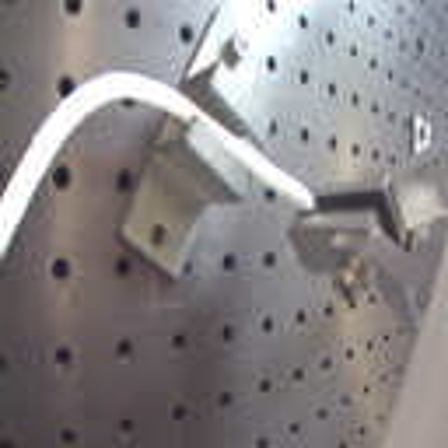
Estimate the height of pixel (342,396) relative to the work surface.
0.0 inches
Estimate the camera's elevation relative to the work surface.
5.2 inches
